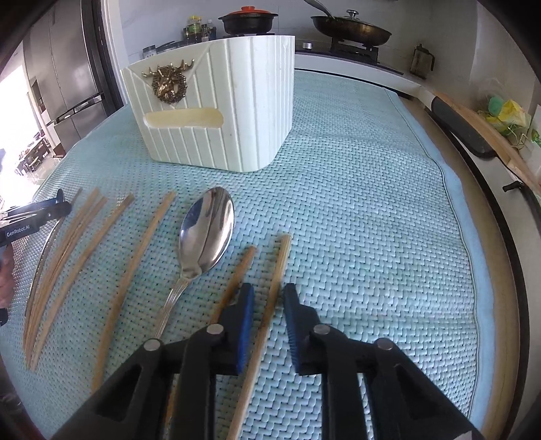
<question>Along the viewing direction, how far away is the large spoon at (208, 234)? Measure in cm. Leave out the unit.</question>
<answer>13.1</answer>
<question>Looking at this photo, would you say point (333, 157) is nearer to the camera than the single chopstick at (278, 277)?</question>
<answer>no</answer>
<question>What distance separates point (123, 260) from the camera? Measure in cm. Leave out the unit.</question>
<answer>14.1</answer>
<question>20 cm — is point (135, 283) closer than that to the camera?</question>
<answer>yes</answer>
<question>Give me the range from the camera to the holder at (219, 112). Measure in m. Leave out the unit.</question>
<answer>0.140</answer>
